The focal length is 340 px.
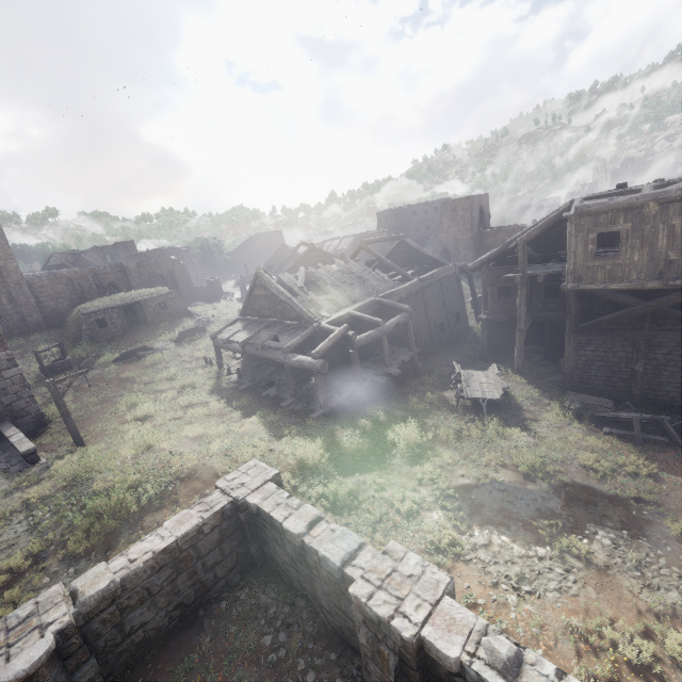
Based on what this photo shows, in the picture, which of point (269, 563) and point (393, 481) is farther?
point (393, 481)

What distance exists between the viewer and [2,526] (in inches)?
417

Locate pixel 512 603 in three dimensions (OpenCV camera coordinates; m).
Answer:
(3.87, 5.94, 7.71)

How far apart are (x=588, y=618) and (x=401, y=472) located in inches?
238

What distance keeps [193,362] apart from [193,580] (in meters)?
19.9

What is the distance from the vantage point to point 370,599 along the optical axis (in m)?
5.64

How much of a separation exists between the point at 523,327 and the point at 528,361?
13.1ft

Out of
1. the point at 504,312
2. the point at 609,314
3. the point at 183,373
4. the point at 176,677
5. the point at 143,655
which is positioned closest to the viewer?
the point at 176,677

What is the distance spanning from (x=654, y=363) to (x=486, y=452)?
8935mm

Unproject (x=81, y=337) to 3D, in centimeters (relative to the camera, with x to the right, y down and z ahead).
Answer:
(-2221, -32, 2919)

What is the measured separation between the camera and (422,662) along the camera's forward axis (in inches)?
207

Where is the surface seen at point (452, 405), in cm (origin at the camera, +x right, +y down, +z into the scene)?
(523, 303, 1602)

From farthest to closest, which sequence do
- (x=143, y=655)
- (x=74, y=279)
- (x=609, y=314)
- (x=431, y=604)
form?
(x=74, y=279) > (x=609, y=314) > (x=143, y=655) > (x=431, y=604)

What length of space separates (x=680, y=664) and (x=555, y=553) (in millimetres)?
2627

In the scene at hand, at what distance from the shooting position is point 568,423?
14.4m

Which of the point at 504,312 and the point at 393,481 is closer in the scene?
the point at 393,481

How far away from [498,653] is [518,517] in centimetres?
628

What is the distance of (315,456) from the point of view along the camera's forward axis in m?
12.9

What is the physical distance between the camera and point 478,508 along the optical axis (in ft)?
34.3

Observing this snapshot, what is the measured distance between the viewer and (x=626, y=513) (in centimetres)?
983

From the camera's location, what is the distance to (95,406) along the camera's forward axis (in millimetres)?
20047

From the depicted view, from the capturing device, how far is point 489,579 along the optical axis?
8.33 metres

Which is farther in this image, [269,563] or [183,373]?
[183,373]
